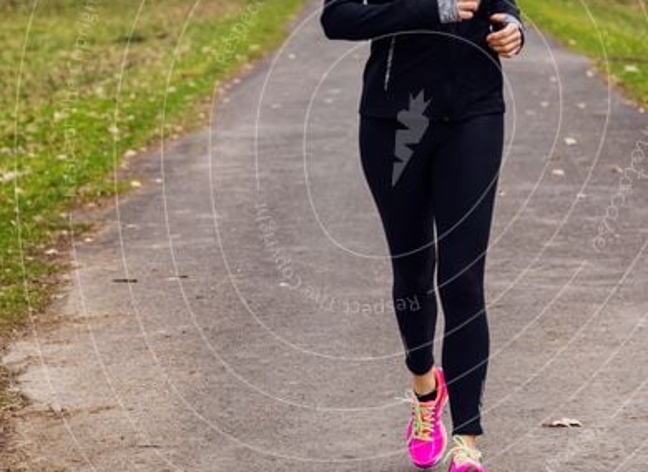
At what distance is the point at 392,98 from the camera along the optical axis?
19.9ft

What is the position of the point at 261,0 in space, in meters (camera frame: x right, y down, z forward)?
(-1.33, -5.03, 38.26)

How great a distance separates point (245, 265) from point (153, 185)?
3.35 metres

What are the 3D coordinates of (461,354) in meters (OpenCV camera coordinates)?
(0.48, 0.41, 6.19)

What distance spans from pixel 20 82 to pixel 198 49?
4530 mm

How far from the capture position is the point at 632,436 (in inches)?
268

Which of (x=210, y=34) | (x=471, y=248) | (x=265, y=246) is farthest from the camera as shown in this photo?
(x=210, y=34)

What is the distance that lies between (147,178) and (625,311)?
19.4 feet

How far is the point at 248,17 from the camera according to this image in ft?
107

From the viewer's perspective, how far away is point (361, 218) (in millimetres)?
12097

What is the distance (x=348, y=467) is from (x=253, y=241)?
4860mm

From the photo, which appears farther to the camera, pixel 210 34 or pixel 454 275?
pixel 210 34

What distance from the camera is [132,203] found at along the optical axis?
12899mm

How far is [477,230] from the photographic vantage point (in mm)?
6066

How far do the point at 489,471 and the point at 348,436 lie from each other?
730mm

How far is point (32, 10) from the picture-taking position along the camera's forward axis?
127ft

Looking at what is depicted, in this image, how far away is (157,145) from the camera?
16.1 meters

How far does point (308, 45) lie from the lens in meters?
27.6

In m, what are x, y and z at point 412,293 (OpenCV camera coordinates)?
(0.32, 0.20, 6.36)

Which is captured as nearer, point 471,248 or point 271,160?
point 471,248

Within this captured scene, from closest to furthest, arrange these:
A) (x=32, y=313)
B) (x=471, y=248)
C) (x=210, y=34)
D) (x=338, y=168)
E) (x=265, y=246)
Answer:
(x=471, y=248) < (x=32, y=313) < (x=265, y=246) < (x=338, y=168) < (x=210, y=34)

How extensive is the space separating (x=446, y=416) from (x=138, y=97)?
517 inches

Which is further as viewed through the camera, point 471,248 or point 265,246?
point 265,246
